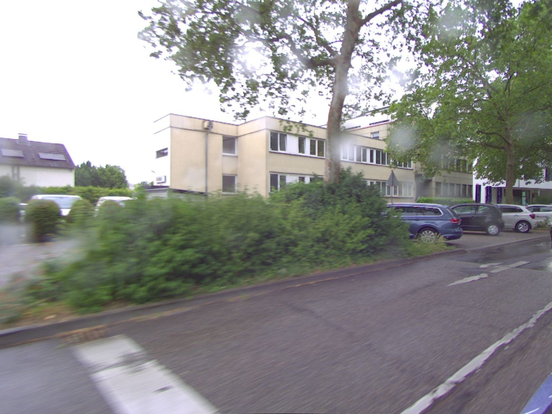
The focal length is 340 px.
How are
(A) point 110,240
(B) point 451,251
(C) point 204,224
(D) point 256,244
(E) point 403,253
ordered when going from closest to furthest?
(A) point 110,240 → (C) point 204,224 → (D) point 256,244 → (E) point 403,253 → (B) point 451,251

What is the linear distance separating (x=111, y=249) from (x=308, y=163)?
21435mm

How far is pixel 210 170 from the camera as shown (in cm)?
2462

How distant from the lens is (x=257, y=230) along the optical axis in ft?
22.1

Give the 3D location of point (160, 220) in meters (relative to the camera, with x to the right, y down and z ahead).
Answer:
(-1.83, 0.20, 5.49)

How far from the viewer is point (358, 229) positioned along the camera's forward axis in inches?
330

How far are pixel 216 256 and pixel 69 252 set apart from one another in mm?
2528

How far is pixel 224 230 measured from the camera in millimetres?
6226

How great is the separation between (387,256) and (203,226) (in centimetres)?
469

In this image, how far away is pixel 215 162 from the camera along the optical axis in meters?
24.8

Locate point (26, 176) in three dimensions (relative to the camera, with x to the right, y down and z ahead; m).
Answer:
(-31.80, -3.78, 44.87)

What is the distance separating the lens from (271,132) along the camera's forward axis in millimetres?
23477

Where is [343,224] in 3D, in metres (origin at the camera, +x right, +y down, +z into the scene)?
(1.64, 0.41, 8.28)

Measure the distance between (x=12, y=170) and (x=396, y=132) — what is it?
4658cm

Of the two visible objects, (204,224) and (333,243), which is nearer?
(204,224)

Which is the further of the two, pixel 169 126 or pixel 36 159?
pixel 36 159

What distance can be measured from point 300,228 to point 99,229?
157 inches

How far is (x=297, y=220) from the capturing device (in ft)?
24.6

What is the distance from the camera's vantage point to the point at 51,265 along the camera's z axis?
471 centimetres

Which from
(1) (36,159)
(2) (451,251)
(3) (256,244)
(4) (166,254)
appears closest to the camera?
(4) (166,254)

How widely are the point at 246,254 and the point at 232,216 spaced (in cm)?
81

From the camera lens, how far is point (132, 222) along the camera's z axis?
5.38 m

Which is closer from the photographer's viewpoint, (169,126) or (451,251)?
(451,251)
